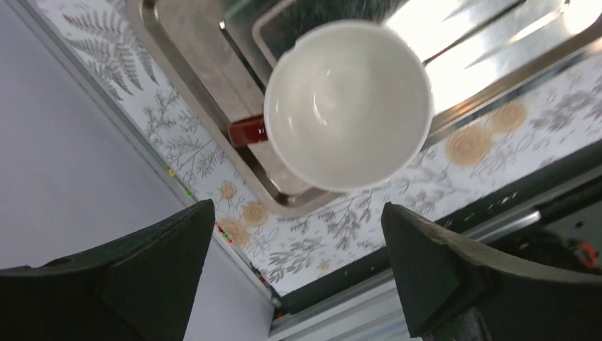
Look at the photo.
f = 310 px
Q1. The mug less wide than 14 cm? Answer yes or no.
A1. Yes.

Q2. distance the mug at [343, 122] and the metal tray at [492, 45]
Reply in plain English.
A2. The segment joining the mug at [343, 122] and the metal tray at [492, 45] has a length of 13.7 cm.

